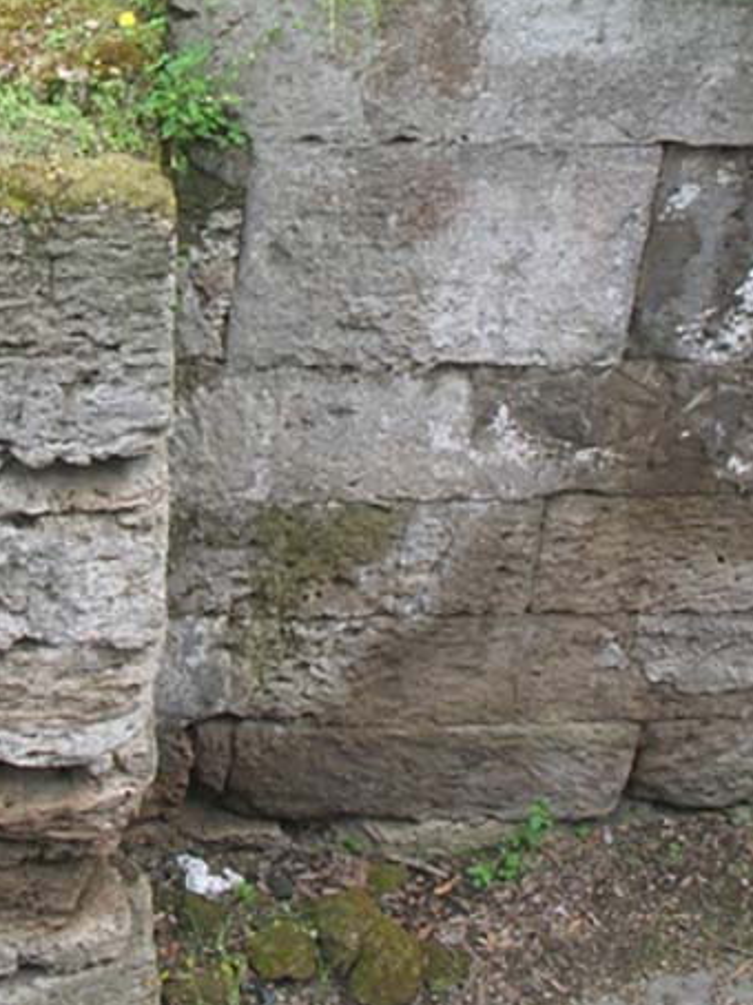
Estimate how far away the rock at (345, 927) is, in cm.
468.1
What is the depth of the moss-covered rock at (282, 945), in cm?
466.0
